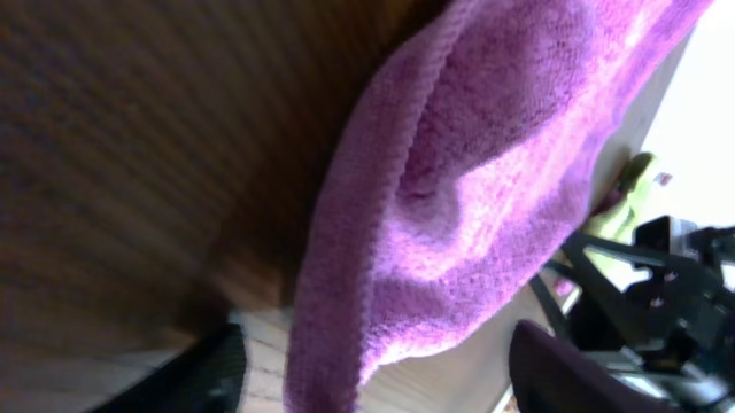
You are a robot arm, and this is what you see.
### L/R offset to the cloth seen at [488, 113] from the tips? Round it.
right: 3 centimeters

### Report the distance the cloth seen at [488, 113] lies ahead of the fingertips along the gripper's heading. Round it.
~2 centimeters

